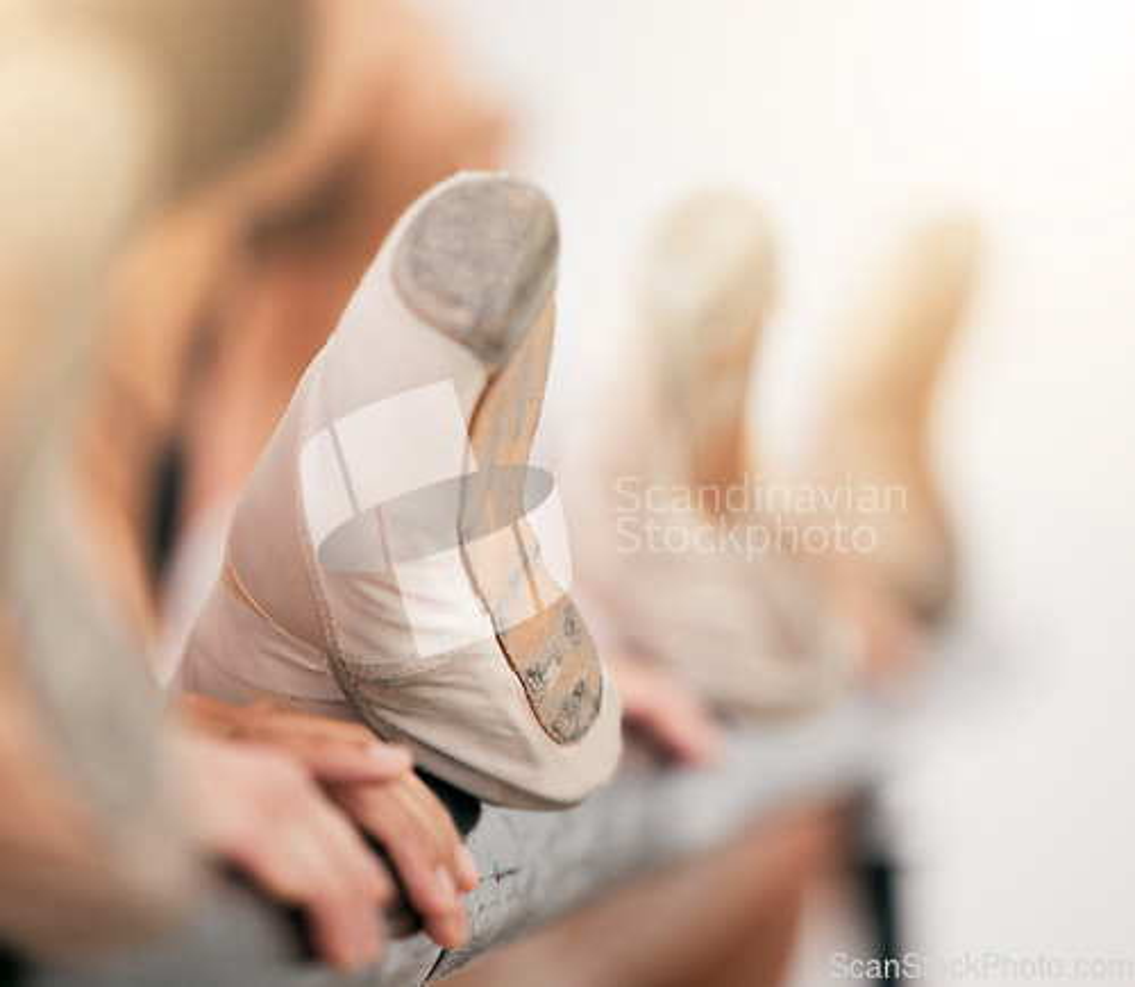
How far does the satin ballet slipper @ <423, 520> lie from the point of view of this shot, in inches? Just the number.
24.5

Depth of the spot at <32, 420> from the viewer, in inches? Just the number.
19.7

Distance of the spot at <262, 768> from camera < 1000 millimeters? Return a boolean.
True

